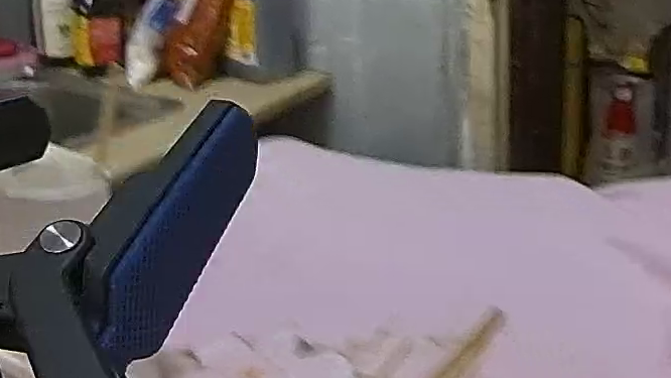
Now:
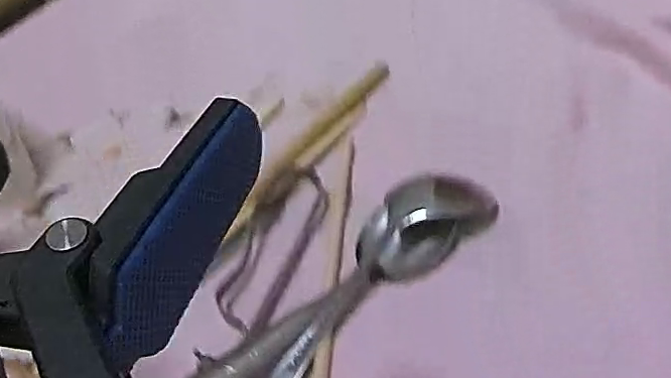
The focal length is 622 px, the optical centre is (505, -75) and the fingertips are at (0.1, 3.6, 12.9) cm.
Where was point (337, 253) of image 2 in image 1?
out of view
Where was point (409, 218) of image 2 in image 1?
out of view
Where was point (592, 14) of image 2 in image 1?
out of view
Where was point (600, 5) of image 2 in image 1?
out of view
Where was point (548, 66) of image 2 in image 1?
[642, 308]
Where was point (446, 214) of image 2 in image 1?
out of view
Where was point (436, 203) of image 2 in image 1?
out of view
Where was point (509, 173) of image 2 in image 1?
out of view
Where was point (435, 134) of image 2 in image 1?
[554, 368]
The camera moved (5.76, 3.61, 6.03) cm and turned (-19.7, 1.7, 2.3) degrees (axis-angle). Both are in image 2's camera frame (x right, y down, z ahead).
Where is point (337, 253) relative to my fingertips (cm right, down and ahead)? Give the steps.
In image 1: out of view, so can't triangulate
Depth by eye ≈ 20.8 cm
Right of the camera ≈ -6.5 cm
Down from the camera ≈ 12.6 cm
Offset = (right, down, depth) − fingertips = (-6.5, 12.6, 20.8) − (0.1, 3.6, 12.9) = (-6.6, 9.0, 7.9) cm
Between the fingers? no
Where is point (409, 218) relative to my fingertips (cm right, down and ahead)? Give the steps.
In image 1: out of view, so can't triangulate
Depth by eye ≈ 21.3 cm
Right of the camera ≈ -3.6 cm
Down from the camera ≈ 11.0 cm
Offset = (right, down, depth) − fingertips = (-3.6, 11.0, 21.3) − (0.1, 3.6, 12.9) = (-3.7, 7.4, 8.4) cm
Between the fingers? no
